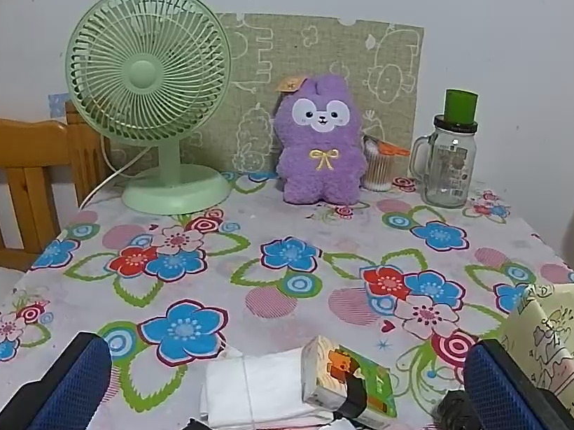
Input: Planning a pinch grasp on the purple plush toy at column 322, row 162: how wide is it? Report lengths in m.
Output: Somewhere near 0.123 metres.
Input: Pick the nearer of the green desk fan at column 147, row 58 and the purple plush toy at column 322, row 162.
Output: The green desk fan, by the look of it.
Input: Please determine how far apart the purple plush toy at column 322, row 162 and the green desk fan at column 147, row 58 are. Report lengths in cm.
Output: Straight line: 29.7 centimetres.
